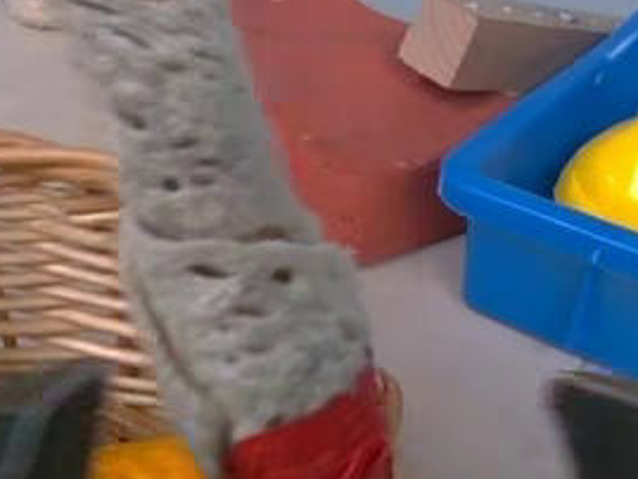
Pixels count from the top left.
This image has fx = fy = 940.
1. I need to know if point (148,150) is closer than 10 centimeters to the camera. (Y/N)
Y
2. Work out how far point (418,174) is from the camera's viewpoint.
37.0 centimeters
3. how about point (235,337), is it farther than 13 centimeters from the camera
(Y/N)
N
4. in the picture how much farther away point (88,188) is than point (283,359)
14.4 centimeters
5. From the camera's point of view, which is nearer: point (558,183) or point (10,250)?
Point (10,250)
